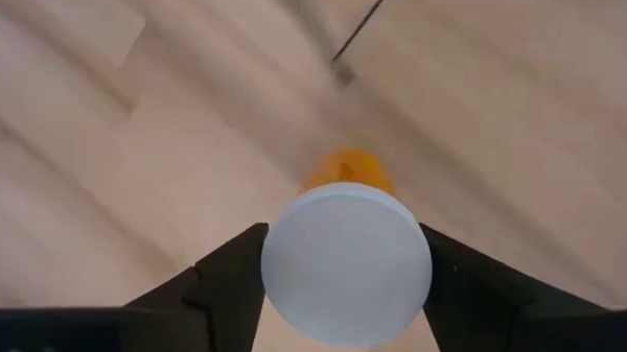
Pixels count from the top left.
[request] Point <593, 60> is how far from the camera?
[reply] About 6.3 inches
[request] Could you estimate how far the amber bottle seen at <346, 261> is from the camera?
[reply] About 3.4 inches
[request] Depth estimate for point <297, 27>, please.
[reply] About 8.6 inches
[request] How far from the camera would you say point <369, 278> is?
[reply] About 3.4 inches
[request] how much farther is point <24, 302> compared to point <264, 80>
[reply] About 2.2 inches
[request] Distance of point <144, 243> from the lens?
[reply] About 10.2 inches
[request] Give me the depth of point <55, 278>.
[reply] About 10.8 inches
